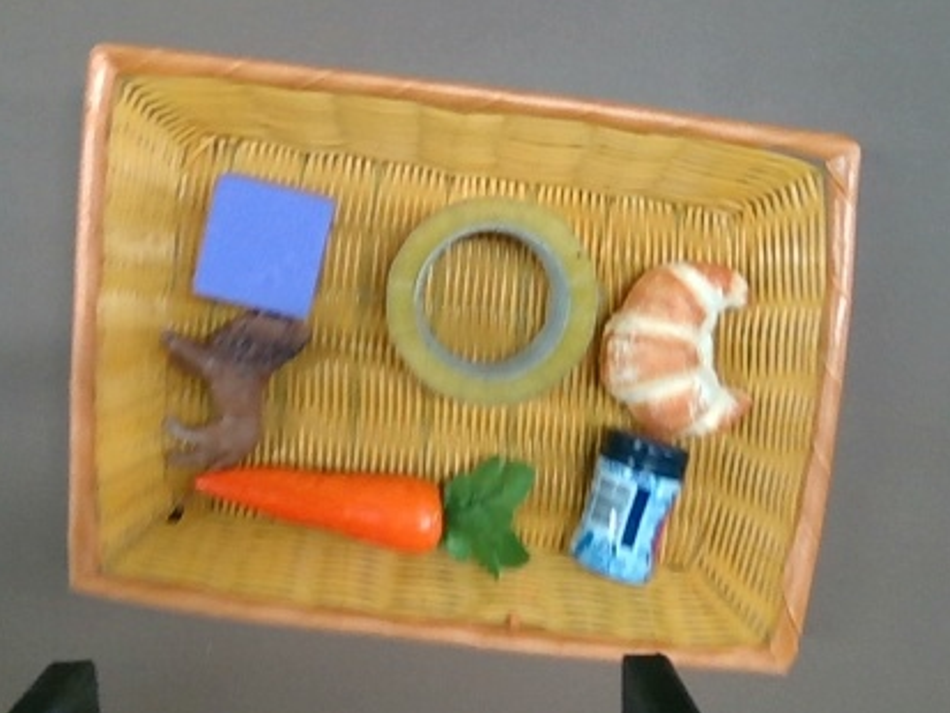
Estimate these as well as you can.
**how wide the yellow tray is?
[A] 14.9 cm
[B] 24.3 cm
[C] 39.6 cm
[D] 9.1 cm**
[C]

**Not the length, the width: how wide is the tape?
[A] 21.1 cm
[B] 39.8 cm
[C] 74.8 cm
[D] 11.2 cm**
[D]

**Could you tell me the width of the purple cube?
[A] 6.0 cm
[B] 10.8 cm**
[A]

**Camera-to-tape range?
[A] 22.2 cm
[B] 48.6 cm**
[B]

